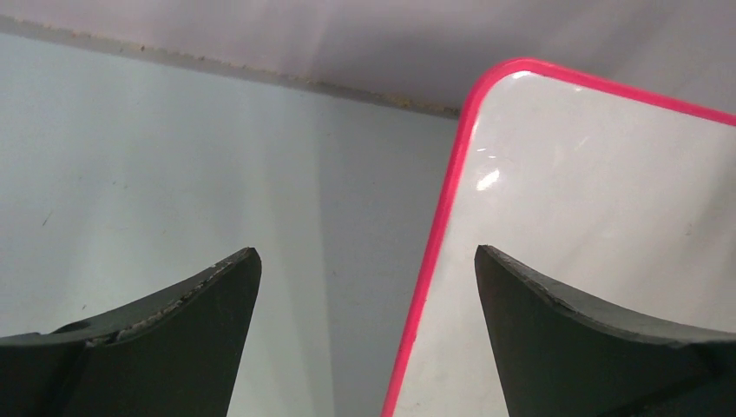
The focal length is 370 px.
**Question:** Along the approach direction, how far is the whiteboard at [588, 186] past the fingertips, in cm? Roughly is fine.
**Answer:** about 5 centimeters

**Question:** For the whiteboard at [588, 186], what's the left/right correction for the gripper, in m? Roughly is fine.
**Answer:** 0.12 meters right

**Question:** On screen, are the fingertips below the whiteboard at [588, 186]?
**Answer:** yes

